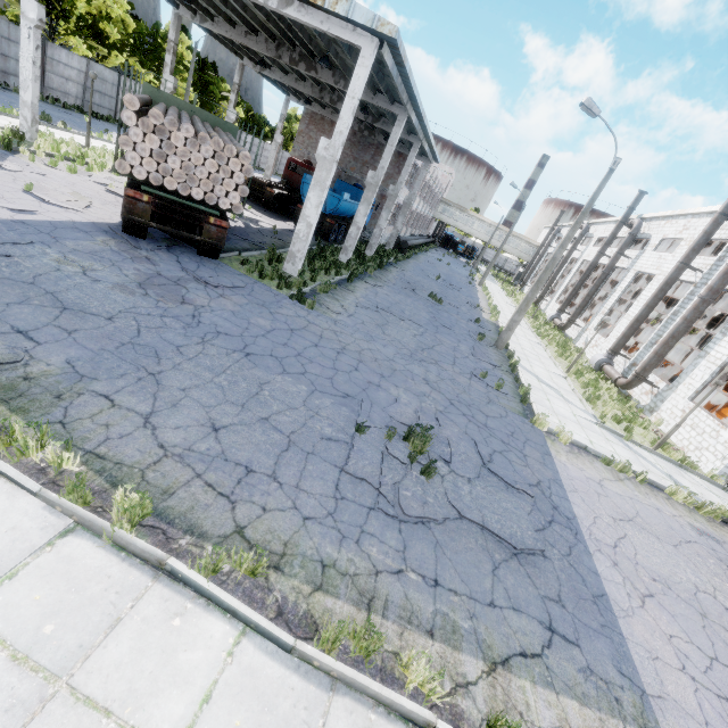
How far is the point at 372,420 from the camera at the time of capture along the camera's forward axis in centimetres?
760

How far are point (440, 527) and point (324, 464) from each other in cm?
211

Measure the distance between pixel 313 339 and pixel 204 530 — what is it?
6353mm

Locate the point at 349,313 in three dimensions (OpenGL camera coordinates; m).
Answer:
(-0.52, 1.84, -13.25)

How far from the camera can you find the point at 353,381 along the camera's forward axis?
8.84 m

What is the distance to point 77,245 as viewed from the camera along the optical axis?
9055 mm

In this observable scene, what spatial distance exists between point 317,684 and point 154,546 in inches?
83.6

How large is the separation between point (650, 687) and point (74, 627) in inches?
269

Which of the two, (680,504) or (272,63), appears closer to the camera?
(680,504)

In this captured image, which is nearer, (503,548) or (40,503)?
(40,503)

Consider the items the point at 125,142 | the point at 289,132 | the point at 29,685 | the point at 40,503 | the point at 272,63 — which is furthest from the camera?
the point at 289,132

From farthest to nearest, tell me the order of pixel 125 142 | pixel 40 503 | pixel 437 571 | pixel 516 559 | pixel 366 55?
pixel 366 55 > pixel 125 142 > pixel 516 559 > pixel 437 571 > pixel 40 503

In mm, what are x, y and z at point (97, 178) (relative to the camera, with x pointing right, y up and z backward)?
(-10901, 7600, -14875)

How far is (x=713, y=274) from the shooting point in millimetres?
19297

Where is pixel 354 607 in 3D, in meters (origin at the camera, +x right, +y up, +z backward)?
(-0.11, -2.78, -4.15)

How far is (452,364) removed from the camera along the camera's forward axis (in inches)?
513

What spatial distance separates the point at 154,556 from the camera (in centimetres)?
364

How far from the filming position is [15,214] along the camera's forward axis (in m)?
9.09

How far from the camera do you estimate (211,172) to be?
33.7ft

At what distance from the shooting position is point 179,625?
3.36 metres

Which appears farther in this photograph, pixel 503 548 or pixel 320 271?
pixel 320 271

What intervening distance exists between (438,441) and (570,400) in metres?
10.2

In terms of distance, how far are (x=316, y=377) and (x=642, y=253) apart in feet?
101
